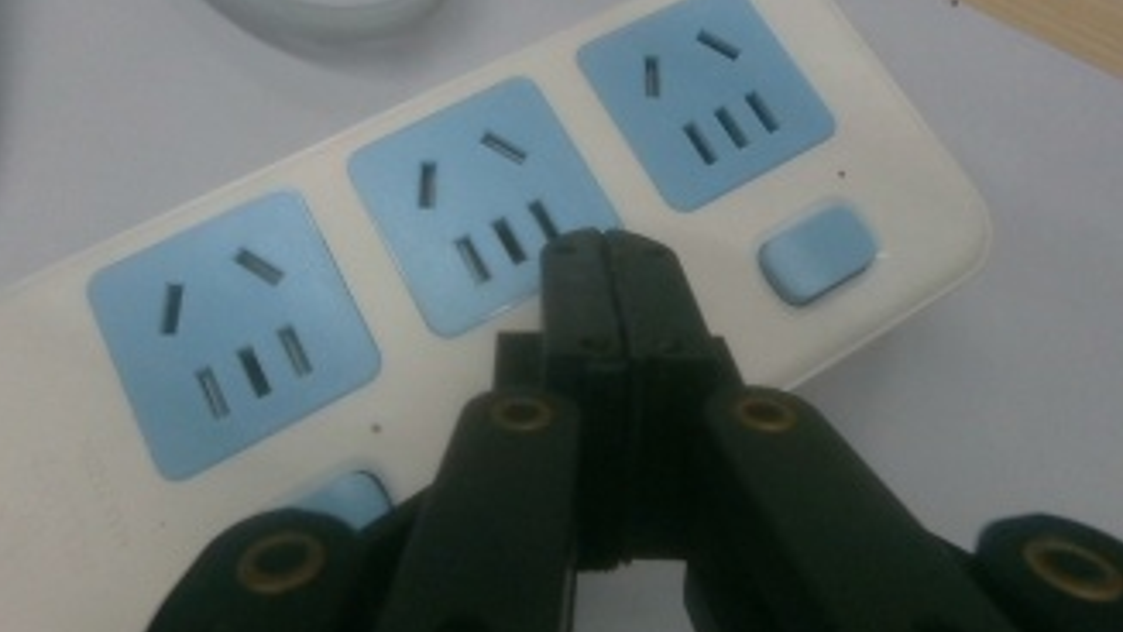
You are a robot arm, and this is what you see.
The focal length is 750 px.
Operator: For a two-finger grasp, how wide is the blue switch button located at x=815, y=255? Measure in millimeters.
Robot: about 12 mm
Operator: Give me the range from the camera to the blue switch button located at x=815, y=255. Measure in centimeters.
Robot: about 12 cm
